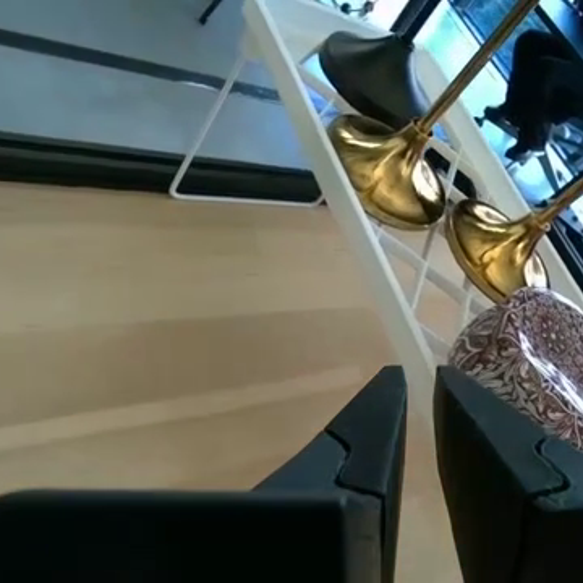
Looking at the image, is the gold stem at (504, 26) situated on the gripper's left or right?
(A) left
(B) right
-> B
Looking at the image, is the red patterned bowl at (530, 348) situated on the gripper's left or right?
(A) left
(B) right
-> B
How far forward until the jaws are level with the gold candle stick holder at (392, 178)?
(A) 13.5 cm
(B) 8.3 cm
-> A
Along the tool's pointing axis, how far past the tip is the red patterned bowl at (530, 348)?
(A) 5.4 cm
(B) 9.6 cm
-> A
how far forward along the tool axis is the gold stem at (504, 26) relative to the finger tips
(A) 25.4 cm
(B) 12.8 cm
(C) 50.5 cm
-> B
